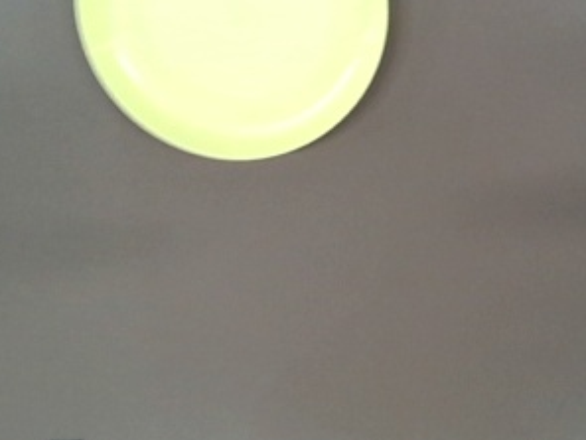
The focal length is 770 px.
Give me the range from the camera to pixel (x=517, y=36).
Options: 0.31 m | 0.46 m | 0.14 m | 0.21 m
0.46 m

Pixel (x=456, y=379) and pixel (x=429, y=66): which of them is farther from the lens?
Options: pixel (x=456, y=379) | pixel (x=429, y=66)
pixel (x=456, y=379)

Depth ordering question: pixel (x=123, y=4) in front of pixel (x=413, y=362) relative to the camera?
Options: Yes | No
Yes

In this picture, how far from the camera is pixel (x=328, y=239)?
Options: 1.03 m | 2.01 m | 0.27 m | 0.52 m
0.52 m

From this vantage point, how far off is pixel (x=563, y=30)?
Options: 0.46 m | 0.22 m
0.46 m

